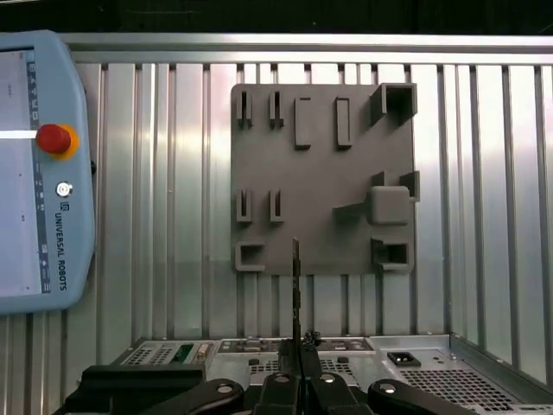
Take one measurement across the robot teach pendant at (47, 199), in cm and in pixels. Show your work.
True size ≈ 29.0 cm
Endpoints: (47, 31), (47, 309)
Size in the image = 309 − 31 = 278 px
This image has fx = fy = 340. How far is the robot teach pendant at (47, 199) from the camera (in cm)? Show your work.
Depth = focal length × true size ÷ size in the image = 340 × 29.0 ÷ 278 = 35.5 cm
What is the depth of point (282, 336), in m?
0.383
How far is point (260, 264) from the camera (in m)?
0.362
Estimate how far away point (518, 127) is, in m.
0.403
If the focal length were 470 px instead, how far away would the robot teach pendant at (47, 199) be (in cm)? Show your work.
Depth = focal length × true size ÷ size in the image = 470 × 29.0 ÷ 278 = 49.0 cm
